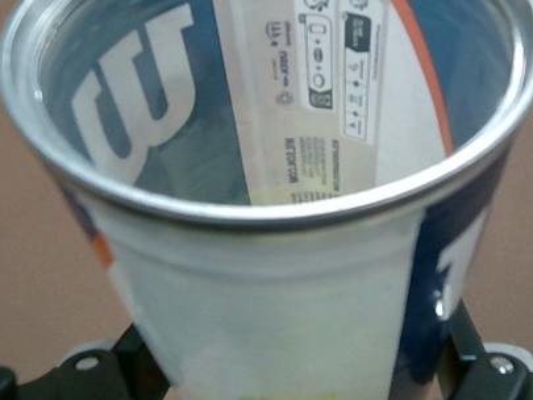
From the hand camera, give the can's vertical offset from the gripper centerline. A rough figure will do.

4 cm up

Project the fingertip-to-can vector onto the approach axis: how long is it? A rough figure will do.

2 cm

